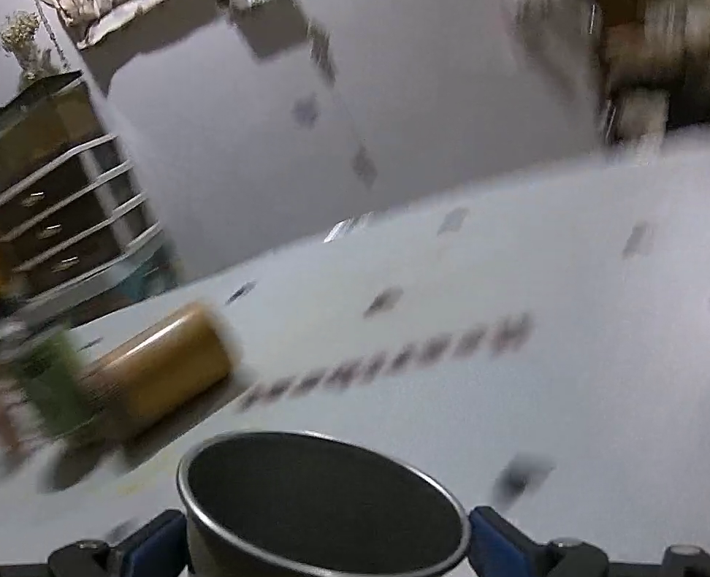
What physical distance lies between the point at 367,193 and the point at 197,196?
42.3 cm

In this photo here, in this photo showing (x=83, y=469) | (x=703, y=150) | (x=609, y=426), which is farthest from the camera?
(x=703, y=150)

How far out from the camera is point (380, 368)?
0.373 meters

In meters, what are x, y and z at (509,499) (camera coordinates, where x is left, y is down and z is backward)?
(-0.073, 0.096, -0.231)

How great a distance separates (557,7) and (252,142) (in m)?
0.771

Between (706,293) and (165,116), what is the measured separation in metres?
1.230

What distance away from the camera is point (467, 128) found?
118.8 centimetres

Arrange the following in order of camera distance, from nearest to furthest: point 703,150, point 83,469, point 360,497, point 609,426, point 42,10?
1. point 360,497
2. point 609,426
3. point 83,469
4. point 703,150
5. point 42,10

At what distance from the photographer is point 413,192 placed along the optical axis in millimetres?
1266

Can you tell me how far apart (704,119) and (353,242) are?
38.21 inches

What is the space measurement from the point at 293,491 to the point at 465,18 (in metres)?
1.172

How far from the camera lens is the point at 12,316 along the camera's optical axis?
3.983ft

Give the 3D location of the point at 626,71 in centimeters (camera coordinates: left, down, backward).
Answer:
(-60.6, -51.2, -105.2)

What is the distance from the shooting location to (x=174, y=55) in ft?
3.821

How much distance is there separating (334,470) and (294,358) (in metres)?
0.284

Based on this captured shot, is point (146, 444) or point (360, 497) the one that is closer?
point (360, 497)

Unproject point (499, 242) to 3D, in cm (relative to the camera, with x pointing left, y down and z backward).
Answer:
(-13.4, -4.5, -49.3)

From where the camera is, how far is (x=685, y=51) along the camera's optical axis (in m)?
0.984

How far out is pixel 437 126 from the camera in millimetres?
1194

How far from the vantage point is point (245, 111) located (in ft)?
4.001

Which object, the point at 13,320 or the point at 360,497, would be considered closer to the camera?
the point at 360,497

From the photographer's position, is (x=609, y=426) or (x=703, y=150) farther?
(x=703, y=150)

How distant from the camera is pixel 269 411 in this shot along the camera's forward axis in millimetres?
372
